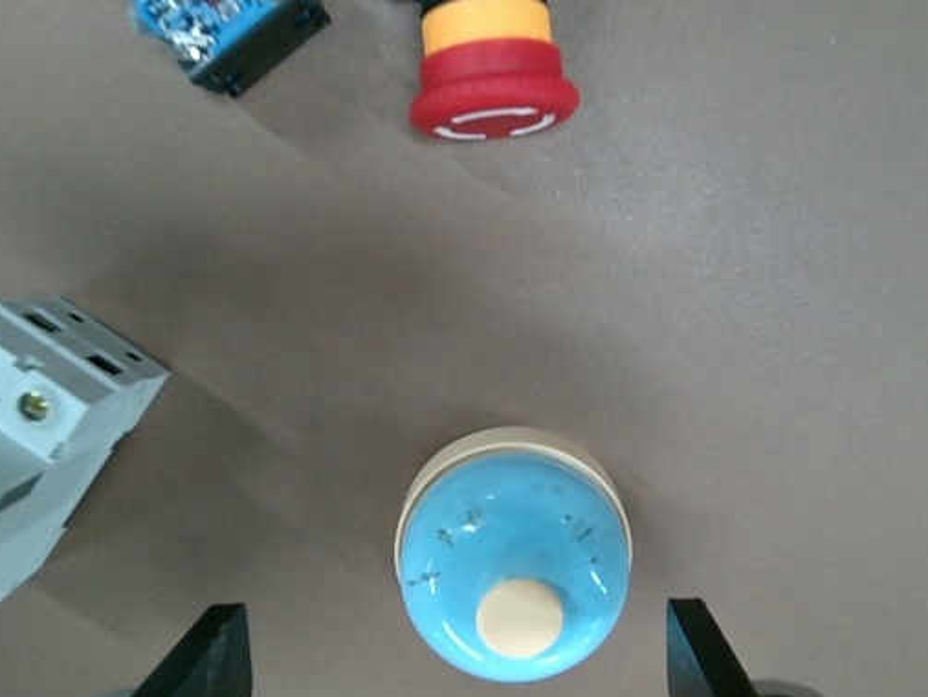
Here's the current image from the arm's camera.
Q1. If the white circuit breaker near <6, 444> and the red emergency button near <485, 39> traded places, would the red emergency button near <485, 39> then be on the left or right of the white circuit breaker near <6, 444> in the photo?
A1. left

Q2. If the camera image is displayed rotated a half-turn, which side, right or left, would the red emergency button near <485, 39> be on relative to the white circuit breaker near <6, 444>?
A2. left

